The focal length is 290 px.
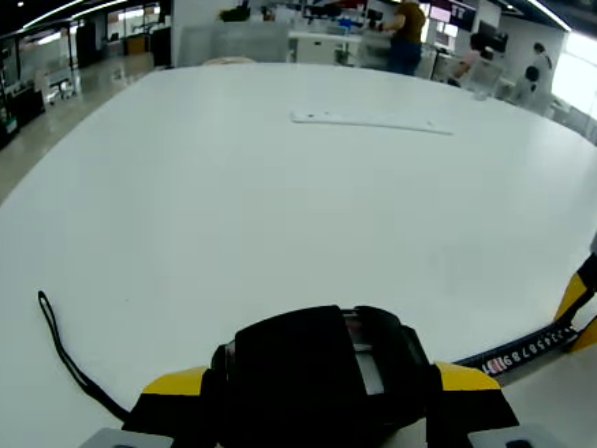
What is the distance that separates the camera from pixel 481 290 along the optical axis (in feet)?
0.640

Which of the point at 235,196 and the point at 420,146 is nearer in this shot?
the point at 235,196

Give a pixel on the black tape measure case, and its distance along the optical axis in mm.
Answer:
(317,392), 69 mm

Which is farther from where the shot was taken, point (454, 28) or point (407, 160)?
point (454, 28)

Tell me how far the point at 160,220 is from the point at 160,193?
0.045 meters

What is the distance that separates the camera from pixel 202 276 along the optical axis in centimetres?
19.7

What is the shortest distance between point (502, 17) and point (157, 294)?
7603 millimetres

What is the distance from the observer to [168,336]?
15.9 centimetres

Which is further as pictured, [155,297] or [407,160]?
[407,160]

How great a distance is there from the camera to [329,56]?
8.716 ft

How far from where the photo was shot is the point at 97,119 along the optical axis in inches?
18.08

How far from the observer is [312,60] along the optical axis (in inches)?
104.50

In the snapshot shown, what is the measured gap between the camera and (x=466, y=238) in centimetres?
24.4

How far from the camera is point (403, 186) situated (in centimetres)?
30.6

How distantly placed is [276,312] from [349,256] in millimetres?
74

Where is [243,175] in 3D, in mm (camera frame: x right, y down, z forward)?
(-58, -51, 302)

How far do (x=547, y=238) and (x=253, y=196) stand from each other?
0.339m

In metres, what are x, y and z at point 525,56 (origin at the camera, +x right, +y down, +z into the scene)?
(4.388, -3.455, 3.752)
